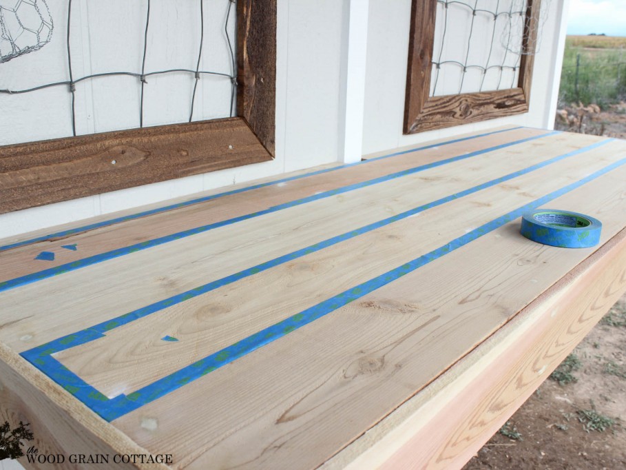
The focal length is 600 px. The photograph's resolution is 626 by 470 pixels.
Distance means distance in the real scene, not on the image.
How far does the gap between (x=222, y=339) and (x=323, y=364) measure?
135 millimetres

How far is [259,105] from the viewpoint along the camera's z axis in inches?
58.8

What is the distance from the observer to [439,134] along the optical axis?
2.28 metres

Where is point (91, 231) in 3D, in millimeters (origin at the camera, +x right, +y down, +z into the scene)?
(-411, -6, 1111)

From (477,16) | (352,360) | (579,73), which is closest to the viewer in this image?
(352,360)

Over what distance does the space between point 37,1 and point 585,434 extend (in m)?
2.01

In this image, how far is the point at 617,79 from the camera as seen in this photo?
8699mm

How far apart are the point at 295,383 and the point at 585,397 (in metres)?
1.95

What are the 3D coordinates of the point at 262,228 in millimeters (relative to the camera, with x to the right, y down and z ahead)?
(-99, -13, 1167)

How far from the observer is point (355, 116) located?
1.81 metres

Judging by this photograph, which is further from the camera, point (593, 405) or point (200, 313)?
point (593, 405)

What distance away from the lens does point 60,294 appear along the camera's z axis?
0.86 meters

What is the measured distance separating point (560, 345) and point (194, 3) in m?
1.02

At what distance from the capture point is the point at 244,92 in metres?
1.44

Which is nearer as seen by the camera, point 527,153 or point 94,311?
point 94,311

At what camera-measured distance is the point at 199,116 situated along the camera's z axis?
138 centimetres

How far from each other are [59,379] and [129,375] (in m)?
0.07

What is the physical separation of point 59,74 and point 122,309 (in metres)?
0.54

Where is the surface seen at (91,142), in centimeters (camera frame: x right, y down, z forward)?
(-43, -18, 116)

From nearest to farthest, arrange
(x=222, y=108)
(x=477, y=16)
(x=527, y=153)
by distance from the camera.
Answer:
(x=222, y=108) < (x=527, y=153) < (x=477, y=16)

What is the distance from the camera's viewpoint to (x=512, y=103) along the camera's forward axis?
8.99 ft

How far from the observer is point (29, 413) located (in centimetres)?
67
